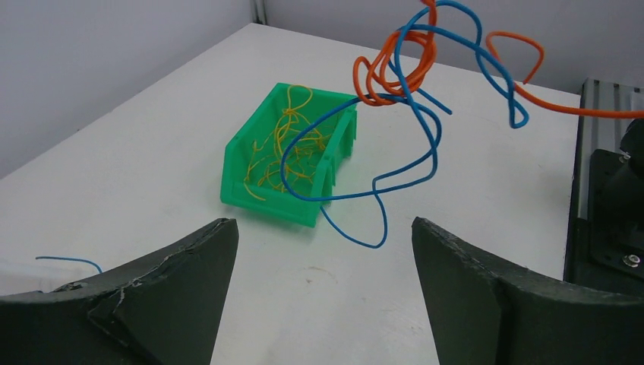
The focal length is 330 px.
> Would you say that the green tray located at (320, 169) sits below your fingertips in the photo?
no
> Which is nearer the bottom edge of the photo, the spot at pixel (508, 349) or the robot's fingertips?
the spot at pixel (508, 349)
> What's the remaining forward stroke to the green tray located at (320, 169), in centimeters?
15.6
